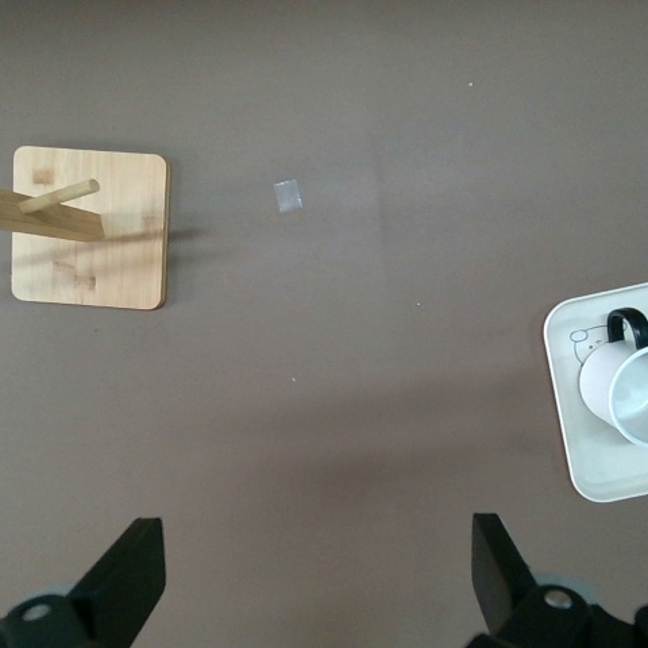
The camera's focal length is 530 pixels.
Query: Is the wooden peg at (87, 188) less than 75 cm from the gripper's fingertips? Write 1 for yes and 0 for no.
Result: 1
